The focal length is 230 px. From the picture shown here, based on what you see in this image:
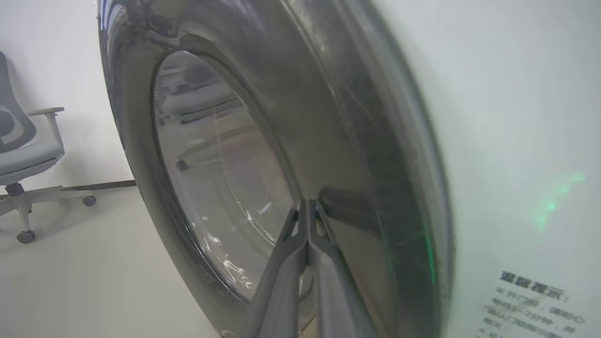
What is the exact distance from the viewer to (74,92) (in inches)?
55.02

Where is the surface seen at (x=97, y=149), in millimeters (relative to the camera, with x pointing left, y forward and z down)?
(1388, 1541, -132)

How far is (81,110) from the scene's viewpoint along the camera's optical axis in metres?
1.443

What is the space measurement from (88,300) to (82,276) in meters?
0.152

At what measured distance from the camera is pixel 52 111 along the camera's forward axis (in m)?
1.301

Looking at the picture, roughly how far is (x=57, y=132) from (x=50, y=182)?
53.1cm

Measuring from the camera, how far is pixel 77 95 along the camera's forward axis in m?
1.405

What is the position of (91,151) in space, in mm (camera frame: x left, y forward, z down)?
(1445, 1554, -121)

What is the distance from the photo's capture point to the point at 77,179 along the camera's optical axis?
1638 millimetres

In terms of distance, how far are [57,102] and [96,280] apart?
1367 mm

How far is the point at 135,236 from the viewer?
958mm

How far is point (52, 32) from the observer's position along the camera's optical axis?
4.086 feet

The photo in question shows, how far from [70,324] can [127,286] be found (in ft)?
0.509

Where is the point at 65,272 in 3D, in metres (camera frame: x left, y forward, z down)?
(0.841, 0.782, 0.370)

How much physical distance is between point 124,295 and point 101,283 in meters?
0.131

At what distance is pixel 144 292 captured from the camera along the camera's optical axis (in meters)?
0.688

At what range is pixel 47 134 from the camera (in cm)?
140.1

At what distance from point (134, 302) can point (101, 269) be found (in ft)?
0.875
